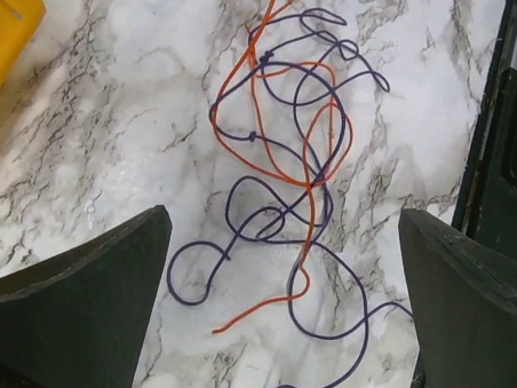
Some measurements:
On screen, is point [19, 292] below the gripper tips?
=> Yes.
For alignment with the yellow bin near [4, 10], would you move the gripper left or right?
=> Left.
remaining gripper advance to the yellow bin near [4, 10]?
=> 10.7 centimeters.
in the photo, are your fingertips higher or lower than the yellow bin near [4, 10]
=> Lower.
